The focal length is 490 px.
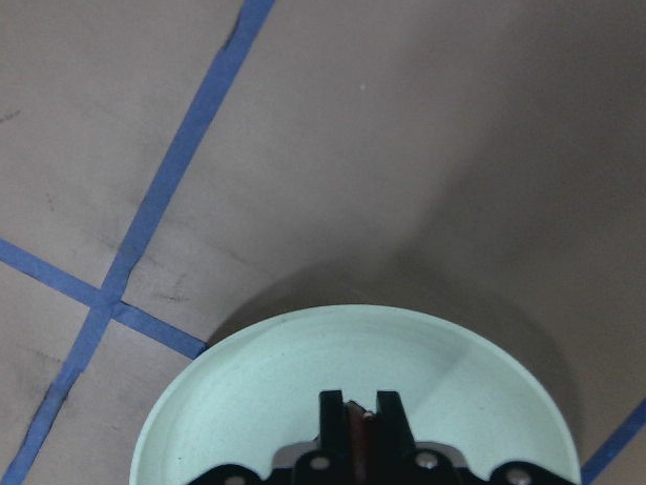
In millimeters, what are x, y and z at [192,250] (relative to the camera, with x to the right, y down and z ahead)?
(-57, 4, 213)

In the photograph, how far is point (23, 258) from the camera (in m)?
0.216

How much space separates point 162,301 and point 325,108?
0.112 meters

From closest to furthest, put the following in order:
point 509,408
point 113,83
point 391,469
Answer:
point 391,469
point 113,83
point 509,408

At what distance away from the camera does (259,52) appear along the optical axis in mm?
192

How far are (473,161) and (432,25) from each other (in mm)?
55

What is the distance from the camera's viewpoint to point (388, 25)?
0.617 ft

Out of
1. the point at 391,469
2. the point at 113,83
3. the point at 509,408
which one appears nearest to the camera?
the point at 391,469

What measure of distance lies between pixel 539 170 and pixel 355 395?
127 millimetres

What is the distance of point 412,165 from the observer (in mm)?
202

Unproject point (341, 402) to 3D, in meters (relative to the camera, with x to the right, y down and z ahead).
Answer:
(0.006, 0.049, 0.148)

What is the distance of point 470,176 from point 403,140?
0.103ft

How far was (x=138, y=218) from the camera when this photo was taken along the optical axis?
0.691 feet

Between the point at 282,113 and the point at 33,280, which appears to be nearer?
the point at 282,113

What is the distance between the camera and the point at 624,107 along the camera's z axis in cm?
19.3

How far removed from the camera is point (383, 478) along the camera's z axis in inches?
4.79

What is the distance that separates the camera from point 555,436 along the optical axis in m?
0.206

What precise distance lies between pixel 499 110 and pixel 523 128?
12mm

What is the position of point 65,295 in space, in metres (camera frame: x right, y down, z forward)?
(-0.117, 0.024, 0.220)

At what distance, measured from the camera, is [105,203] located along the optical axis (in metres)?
0.209

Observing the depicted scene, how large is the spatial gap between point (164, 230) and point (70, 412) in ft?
0.348

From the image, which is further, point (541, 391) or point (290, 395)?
point (290, 395)
